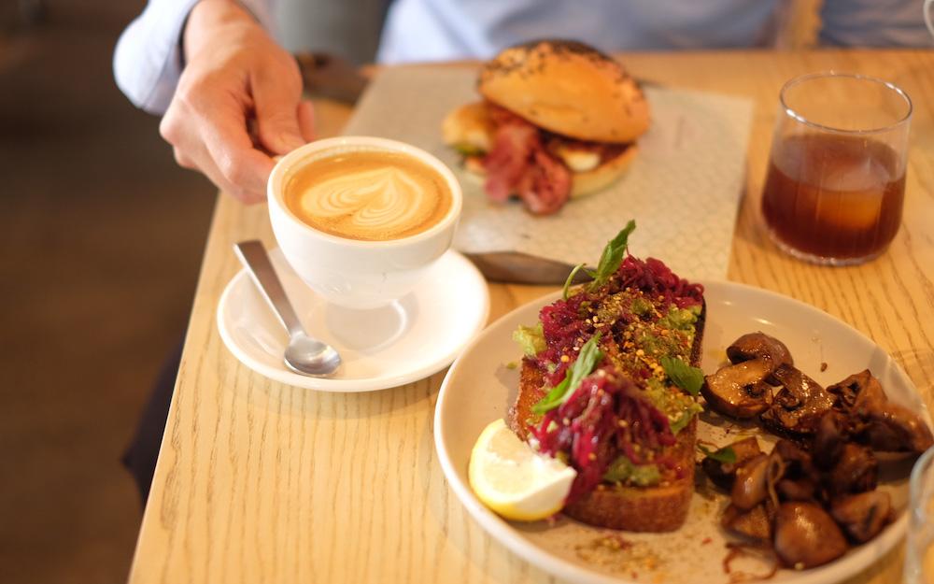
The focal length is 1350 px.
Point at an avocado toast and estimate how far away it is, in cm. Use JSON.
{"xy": [618, 390], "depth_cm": 61.0}
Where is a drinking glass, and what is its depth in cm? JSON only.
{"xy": [837, 167], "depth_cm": 75.3}
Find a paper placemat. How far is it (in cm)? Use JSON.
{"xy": [650, 190], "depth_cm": 86.9}
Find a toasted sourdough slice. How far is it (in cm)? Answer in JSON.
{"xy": [625, 497], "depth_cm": 60.7}
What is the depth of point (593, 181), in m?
0.857
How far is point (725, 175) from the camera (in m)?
0.876
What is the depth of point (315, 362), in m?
0.702
